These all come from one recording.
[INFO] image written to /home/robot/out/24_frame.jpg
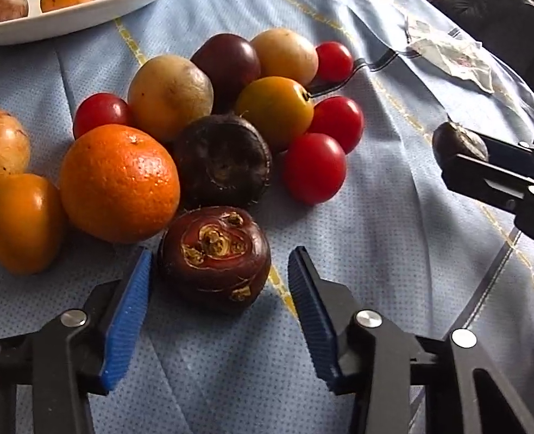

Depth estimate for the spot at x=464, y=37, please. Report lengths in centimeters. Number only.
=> 29.6
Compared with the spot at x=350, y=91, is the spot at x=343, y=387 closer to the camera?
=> yes
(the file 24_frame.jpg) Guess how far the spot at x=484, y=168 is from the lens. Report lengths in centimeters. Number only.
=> 13.6
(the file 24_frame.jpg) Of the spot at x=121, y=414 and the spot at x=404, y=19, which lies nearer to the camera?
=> spot at x=121, y=414
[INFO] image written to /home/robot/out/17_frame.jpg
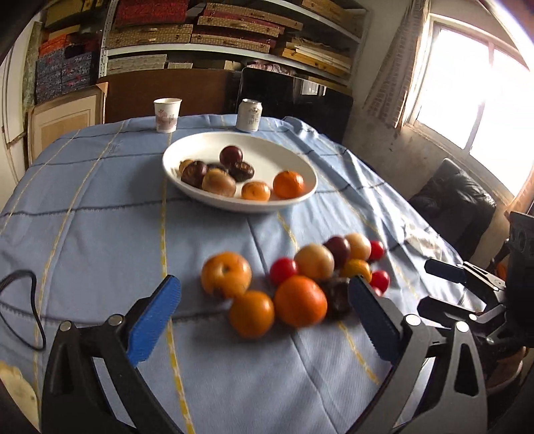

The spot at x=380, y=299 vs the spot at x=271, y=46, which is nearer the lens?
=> spot at x=380, y=299
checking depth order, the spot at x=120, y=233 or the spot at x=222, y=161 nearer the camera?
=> spot at x=120, y=233
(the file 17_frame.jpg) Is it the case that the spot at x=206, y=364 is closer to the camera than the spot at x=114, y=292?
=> yes
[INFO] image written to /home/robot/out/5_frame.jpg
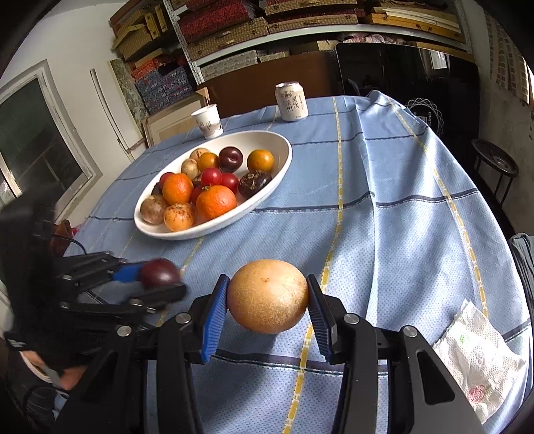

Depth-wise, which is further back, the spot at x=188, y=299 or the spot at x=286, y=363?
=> spot at x=188, y=299
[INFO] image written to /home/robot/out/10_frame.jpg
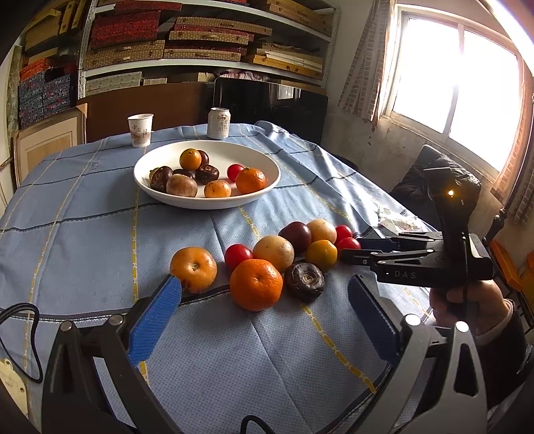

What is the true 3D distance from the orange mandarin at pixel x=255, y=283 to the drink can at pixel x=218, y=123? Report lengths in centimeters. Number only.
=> 50.6
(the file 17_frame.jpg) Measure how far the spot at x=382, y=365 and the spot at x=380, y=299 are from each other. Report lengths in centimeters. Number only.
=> 13.6
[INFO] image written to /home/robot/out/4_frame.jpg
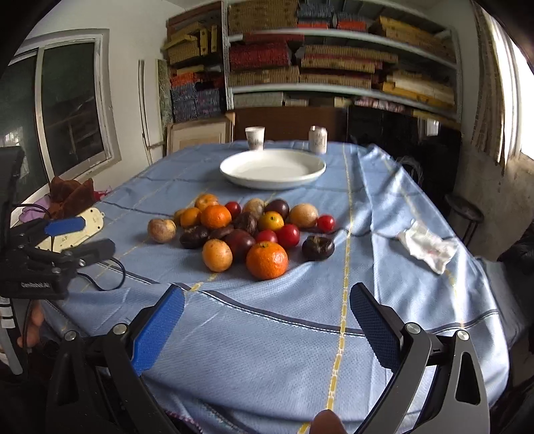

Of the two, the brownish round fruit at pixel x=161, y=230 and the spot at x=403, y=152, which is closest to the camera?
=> brownish round fruit at pixel x=161, y=230
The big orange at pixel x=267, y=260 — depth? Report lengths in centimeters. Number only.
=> 21.9
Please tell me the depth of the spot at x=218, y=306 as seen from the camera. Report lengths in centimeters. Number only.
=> 18.7
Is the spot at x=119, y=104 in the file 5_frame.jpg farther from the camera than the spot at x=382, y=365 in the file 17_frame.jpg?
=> yes
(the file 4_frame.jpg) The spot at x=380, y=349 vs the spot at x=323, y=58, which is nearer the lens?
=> spot at x=380, y=349
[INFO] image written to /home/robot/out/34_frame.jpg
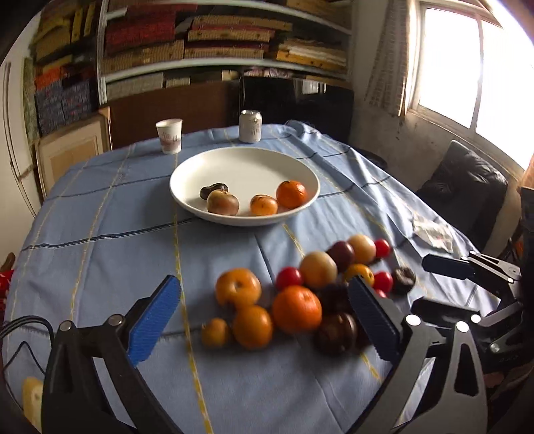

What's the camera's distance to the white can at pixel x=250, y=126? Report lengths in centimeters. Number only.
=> 53.2
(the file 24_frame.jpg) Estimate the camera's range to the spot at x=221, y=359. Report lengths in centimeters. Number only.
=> 11.5
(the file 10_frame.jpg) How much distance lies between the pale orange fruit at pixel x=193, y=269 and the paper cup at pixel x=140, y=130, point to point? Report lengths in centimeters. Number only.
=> 45.6
